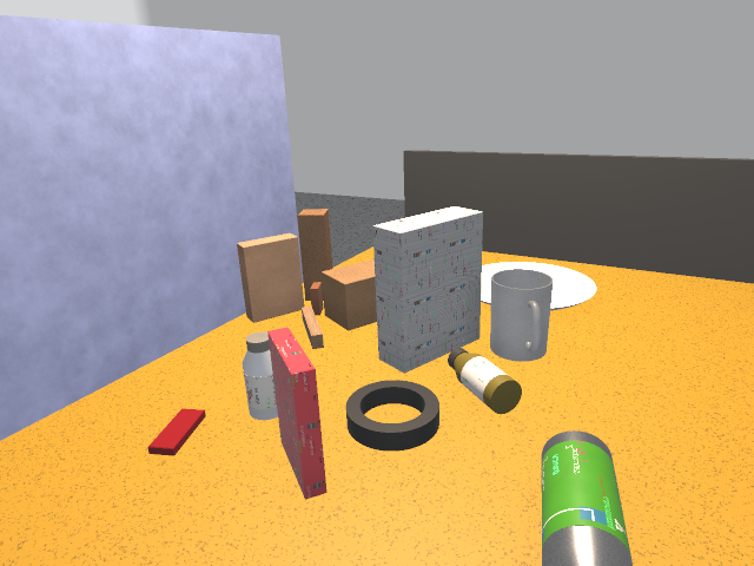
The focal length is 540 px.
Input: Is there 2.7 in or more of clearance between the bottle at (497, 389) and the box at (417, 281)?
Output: no
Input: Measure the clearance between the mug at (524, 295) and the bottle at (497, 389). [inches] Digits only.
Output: 2.4
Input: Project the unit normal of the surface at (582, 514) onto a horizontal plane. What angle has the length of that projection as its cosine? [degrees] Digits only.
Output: 82
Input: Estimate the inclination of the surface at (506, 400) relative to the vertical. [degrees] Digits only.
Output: 0
